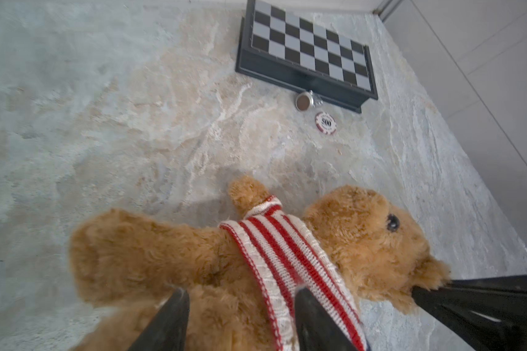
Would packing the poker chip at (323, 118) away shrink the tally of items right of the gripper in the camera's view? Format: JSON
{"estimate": "yes"}
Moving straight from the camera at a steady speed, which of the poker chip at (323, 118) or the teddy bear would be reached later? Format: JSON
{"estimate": "the poker chip"}
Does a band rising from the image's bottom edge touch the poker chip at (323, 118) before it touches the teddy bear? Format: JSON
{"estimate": "no"}
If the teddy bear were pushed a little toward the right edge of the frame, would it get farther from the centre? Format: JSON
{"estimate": "yes"}
